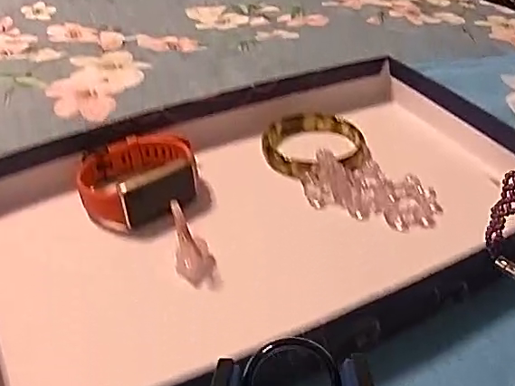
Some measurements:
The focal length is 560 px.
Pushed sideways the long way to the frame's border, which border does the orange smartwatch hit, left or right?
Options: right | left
right

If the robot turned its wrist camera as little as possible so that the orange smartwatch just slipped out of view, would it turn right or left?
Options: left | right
right

